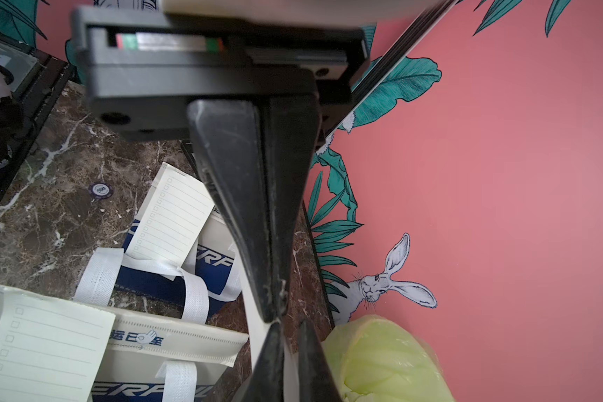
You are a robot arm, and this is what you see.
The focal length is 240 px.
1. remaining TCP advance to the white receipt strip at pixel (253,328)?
The fingertips would come level with the white receipt strip at pixel (253,328) after a forward move of 8 mm.
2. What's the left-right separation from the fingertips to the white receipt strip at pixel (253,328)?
The arm's lateral step to align the jaws with the white receipt strip at pixel (253,328) is 16 mm to the left.
